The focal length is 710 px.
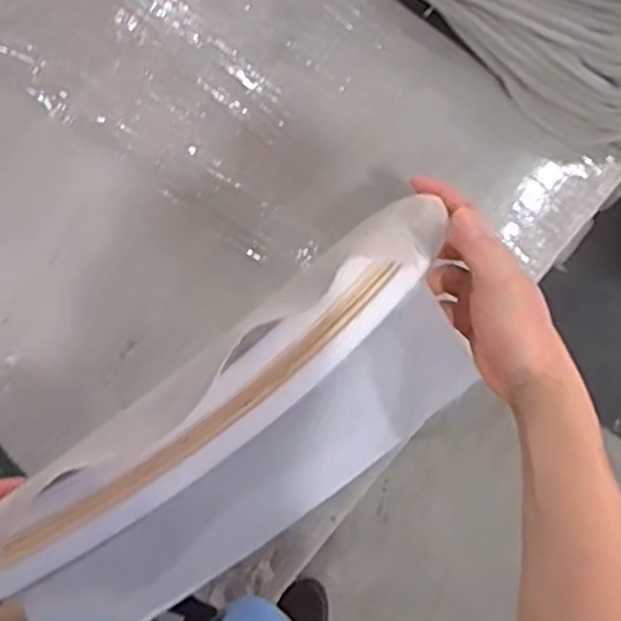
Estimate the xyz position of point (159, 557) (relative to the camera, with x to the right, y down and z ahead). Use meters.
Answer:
(-0.105, 0.167, 0.504)

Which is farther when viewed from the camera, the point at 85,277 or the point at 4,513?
the point at 85,277

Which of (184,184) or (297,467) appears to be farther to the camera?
(184,184)

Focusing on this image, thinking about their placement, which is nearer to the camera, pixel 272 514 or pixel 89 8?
pixel 272 514

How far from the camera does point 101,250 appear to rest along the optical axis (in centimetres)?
78.3

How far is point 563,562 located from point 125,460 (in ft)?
0.915

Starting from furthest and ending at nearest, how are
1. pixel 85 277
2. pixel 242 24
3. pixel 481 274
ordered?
pixel 242 24, pixel 85 277, pixel 481 274

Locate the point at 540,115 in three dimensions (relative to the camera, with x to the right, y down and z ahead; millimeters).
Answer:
(261, -225, 800)

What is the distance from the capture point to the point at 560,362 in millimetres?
469

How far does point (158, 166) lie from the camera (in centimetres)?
80.8

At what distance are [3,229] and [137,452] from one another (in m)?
0.428

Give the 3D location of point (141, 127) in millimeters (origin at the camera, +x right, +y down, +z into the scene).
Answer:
(-203, -220, 824)

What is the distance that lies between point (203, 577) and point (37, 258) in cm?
43.7

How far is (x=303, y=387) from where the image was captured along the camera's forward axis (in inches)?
19.46

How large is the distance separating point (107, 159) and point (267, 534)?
50.0 centimetres

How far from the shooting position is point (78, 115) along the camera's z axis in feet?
2.748

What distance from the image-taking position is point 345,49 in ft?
2.818

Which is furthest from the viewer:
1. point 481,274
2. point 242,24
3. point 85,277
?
point 242,24

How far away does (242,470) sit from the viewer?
52.1 centimetres

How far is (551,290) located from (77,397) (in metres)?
1.157

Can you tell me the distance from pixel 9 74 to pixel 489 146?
1.955 feet

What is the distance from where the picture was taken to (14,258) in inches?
30.66

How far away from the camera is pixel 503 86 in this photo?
849mm
